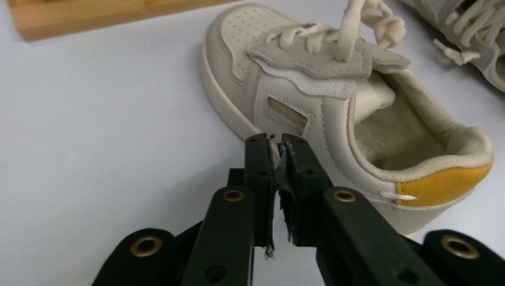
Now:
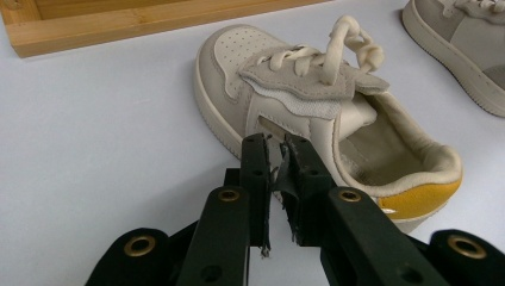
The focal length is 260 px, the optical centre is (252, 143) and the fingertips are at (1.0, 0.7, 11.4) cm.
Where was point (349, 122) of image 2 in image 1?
[365, 103]
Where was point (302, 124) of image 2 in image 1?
[314, 105]
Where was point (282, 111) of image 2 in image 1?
[293, 91]
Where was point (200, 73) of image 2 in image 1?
[207, 55]
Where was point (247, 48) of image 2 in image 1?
[255, 27]
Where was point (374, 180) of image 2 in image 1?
[391, 166]
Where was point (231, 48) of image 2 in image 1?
[239, 27]
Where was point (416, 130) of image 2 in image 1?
[439, 112]
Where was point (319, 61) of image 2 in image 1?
[333, 37]
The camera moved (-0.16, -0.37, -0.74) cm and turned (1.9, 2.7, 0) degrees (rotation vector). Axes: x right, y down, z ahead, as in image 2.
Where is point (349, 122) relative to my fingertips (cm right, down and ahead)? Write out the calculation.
Match in image 1: (365, 103)
Lens distortion: small, but the parallax is too slight for a reliable depth
Depth ~ 13.2 cm
Right of the camera = (x - centre x) * depth / focal length = (349 - 252) * 13.2 / 260 = 4.9 cm
Down from the camera = (y - centre y) * depth / focal length = (122 - 143) * 13.2 / 260 = -1.1 cm
Offset = (right, down, depth) - fingertips = (4.9, -1.1, 13.2) - (1.0, 0.7, 11.4) = (3.9, -1.8, 1.8) cm
Would the fingertips close on that exact spot? no
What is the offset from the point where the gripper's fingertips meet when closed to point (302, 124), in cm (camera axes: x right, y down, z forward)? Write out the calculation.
Match in image 1: (314, 105)
Lens distortion: small
Corrected for the turn = (314, 105) rotated by (-1.9, -2.7, 0) degrees = (301, 114)
Disparity in y = 114 - 124 = -10 px
Pixels from centre = 114 - 143 = -29 px
Depth = (focal length * move down - pixels from centre * move ahead) / disparity = (260 * (-0.37) - (-29) * (-0.74)) / (-10) = (-96.2 - 21.46) / (-10) = -117.66 / (-10) = 11.8 cm
Right of the camera = (x - centre x) * depth / focal length = (302 - 252) * 11.8 / 260 = 2.3 cm
Down from the camera = (y - centre y) * depth / focal length = (124 - 143) * 11.8 / 260 = -0.9 cm
Offset = (right, down, depth) - fingertips = (2.3, -0.9, 11.8) - (1.0, 0.7, 11.4) = (1.3, -1.6, 0.4) cm
Would the fingertips close on that exact spot? maybe
